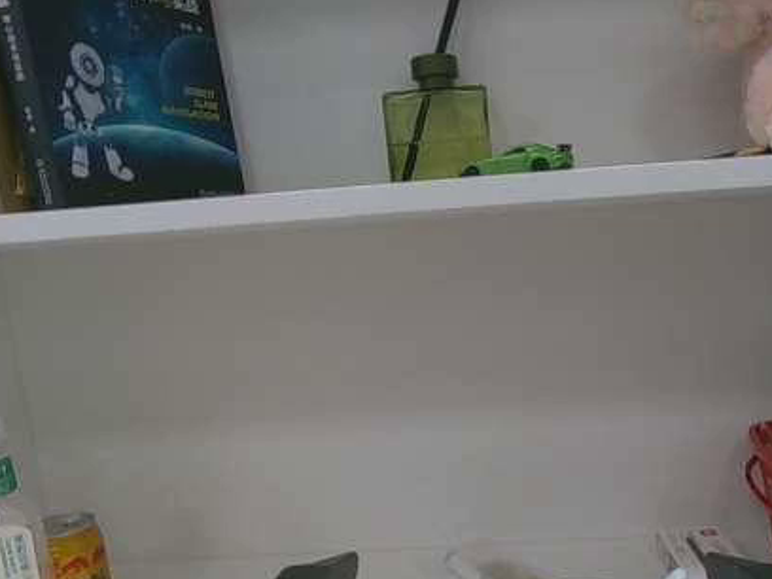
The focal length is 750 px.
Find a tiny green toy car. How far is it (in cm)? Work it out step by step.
Pixel: (532, 157)
Endpoints: (478, 162), (573, 155)
Span in the image = √((573 − 478)² + (162 − 155)²) = 95 px
Physical span ≈ 6.6 cm
Depth = focal length × physical span / span in the image = 750 × 6.6 / 95 = 52.1 cm
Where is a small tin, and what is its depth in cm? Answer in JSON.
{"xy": [72, 536], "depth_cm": 63.3}
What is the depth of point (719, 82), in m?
0.654
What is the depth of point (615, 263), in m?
0.693
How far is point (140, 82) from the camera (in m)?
0.581
